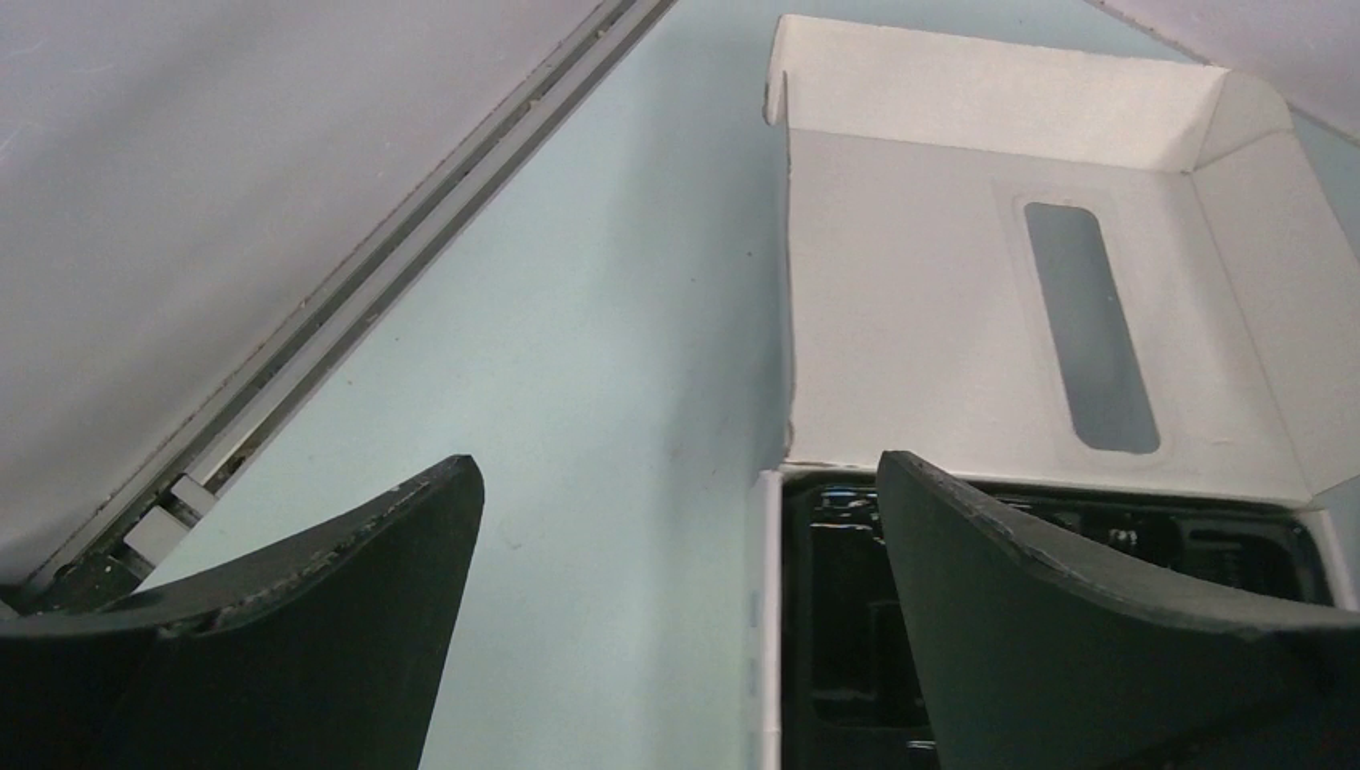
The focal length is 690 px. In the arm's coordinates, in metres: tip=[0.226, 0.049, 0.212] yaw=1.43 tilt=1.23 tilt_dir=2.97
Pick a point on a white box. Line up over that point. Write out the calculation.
White box: at (963, 307)
Where the gripper would land: (644, 572)
Gap right in the image ≈ 0.161 m
Gap up in the image ≈ 0.128 m
Image right, in the arm's axes = (cos(yaw), sin(yaw)) = (cos(1.43), sin(1.43)) = (0.140, 0.990)
Image up, in the arm's axes = (-sin(yaw), cos(yaw)) = (-0.990, 0.140)
Move = gap right * image right + gap up * image up = 0.161 * (0.140, 0.990) + 0.128 * (-0.990, 0.140) = (-0.104, 0.177) m
Goal = tip + move = (0.226, 0.049) + (-0.104, 0.177) = (0.122, 0.226) m
Length of the move = sqrt((-0.104)^2 + 0.177^2) = 0.205 m
Lined up already (within 0.02 m)? 0.205 >= 0.02, so no
